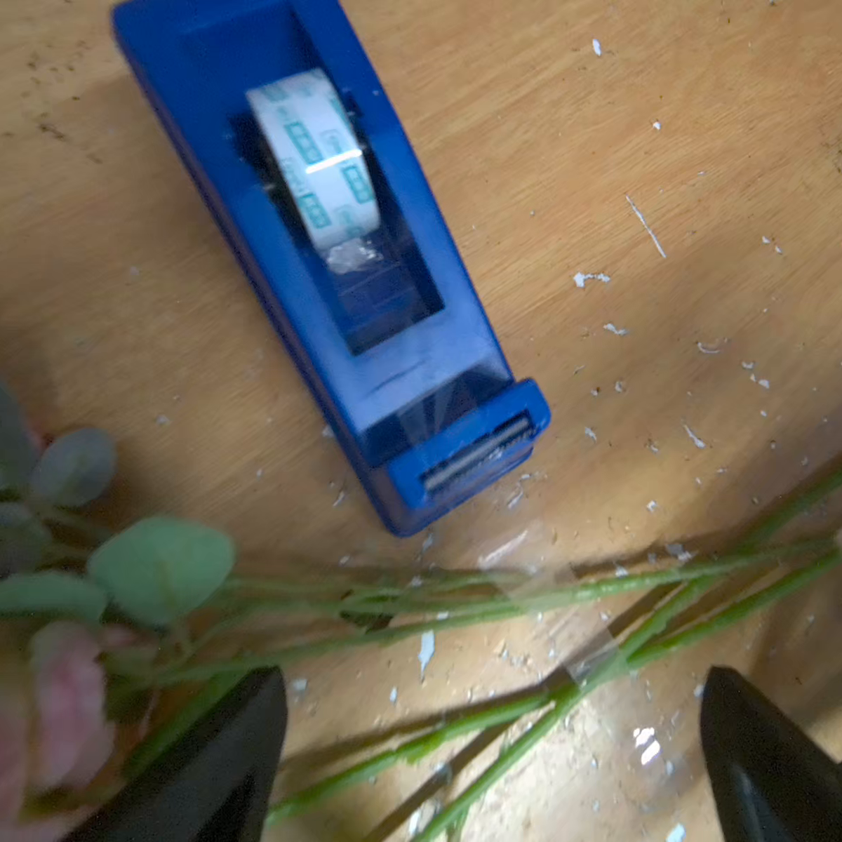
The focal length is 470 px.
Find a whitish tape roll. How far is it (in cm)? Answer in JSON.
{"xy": [296, 107], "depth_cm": 11.1}
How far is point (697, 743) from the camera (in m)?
0.182
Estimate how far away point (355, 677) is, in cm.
16.3
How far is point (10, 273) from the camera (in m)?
0.162
